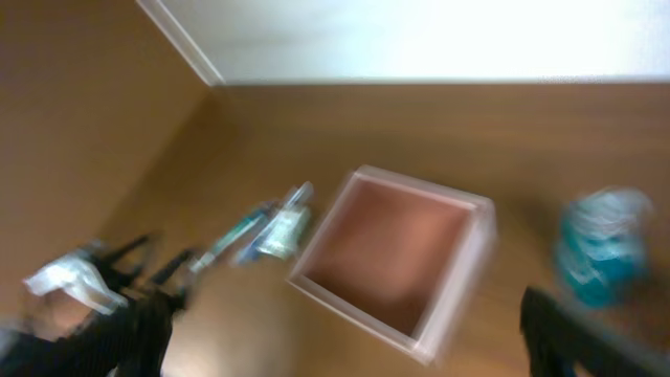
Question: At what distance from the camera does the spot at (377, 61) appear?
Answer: The spot at (377, 61) sits about 29.2 in away.

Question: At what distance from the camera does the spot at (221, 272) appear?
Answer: The spot at (221, 272) sits about 25.4 in away.

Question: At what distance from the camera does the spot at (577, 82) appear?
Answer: The spot at (577, 82) sits about 22.5 in away.

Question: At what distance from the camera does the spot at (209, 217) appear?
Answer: The spot at (209, 217) sits about 29.6 in away.

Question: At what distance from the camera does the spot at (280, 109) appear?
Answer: The spot at (280, 109) sits about 34.9 in away.

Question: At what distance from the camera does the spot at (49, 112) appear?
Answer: The spot at (49, 112) sits about 31.1 in away.

